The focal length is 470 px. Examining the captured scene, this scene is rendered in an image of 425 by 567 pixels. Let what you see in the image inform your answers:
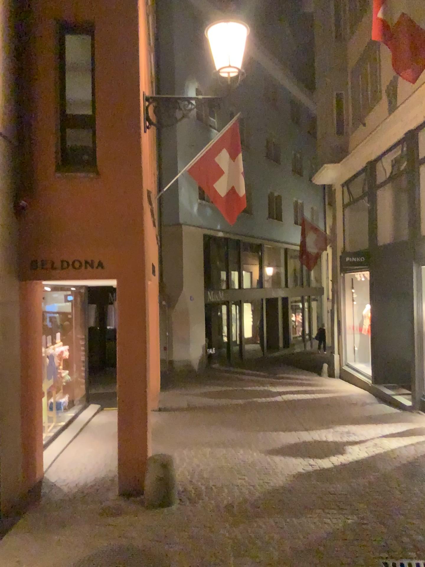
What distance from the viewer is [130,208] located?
15.5 ft

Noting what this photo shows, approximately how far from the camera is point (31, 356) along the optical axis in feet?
15.0

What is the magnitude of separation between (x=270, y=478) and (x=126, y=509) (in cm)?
155

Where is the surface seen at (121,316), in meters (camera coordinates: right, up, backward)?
(-0.88, -0.39, -4.64)

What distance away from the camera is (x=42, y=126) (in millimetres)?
4652

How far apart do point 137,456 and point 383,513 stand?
7.42ft

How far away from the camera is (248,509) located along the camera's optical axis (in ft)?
13.7

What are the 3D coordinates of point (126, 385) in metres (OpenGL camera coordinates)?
(-0.84, -1.06, -4.63)

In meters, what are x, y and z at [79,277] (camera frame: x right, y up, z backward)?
(-1.31, 0.00, -4.70)

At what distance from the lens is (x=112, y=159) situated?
4.74 metres

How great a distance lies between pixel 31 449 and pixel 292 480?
2.59 m

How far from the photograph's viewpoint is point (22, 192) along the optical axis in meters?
4.60

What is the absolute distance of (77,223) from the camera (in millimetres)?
4684

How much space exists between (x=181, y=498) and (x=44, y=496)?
50.0 inches

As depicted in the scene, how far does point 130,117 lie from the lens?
476 centimetres

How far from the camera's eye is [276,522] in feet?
12.8

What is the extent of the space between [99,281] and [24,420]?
4.88 ft
